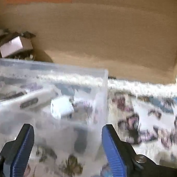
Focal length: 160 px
[INFO] Euclidean distance the butterfly-print cloth at pixel (148, 125) to the small white block at pixel (61, 108) (centimeters): 17.4
[INFO] estimated width of the small white block at pixel (61, 108) (centimeters): 4.1
[INFO] the small white block at pixel (61, 108) distance to camera (centimeters): 27.7
